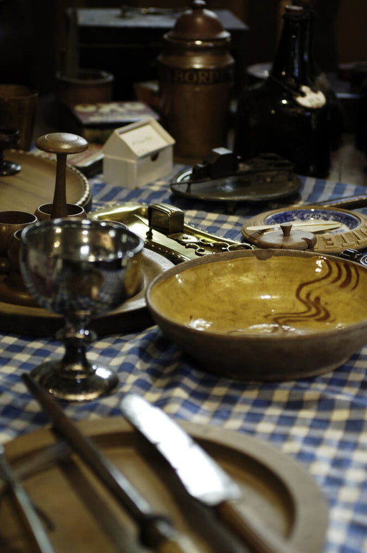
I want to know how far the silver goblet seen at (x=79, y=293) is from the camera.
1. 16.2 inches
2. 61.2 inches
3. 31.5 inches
3. 31.5 inches
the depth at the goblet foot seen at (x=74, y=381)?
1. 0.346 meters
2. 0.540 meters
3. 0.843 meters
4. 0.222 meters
3. 0.843 meters
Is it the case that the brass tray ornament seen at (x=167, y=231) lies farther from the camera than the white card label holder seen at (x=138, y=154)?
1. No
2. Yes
1. No
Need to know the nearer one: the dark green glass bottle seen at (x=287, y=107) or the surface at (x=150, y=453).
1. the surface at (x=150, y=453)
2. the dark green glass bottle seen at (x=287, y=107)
1. the surface at (x=150, y=453)
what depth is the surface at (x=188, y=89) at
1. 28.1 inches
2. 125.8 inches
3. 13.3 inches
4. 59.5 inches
4. 59.5 inches
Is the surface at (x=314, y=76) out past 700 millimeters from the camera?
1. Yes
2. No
1. Yes
